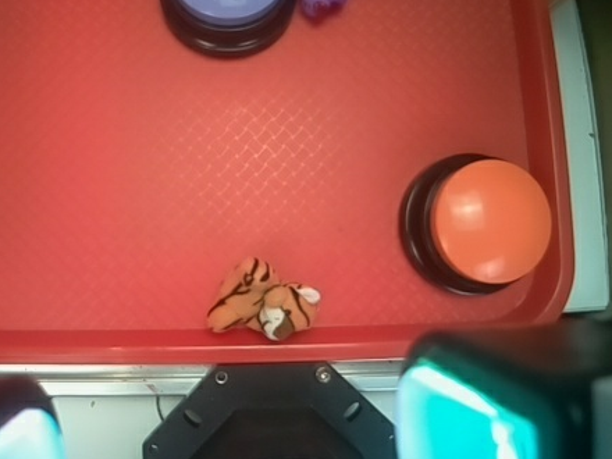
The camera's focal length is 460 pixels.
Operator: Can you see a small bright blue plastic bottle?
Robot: Nope.
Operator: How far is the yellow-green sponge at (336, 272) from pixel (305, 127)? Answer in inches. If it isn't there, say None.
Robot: None
Operator: Give me the depth of the small tiger plush. Answer in inches. If it isn't there, say None.
Robot: I'd estimate 10.4 in.
Operator: Tell me how far into the scene pixel (481, 203) sits, measured from the camera. Answer in inches.
Robot: Pixel (481, 203) sits about 10.5 in away.
Operator: The red tray at (92, 178) is how far from the camera? Answer in inches. If it isn't there, say None.
Robot: Looks like 10.7 in.
Operator: How long would a straight line from pixel (251, 142) to pixel (131, 163) be? Answer in inches.
Robot: I get 3.0 in.
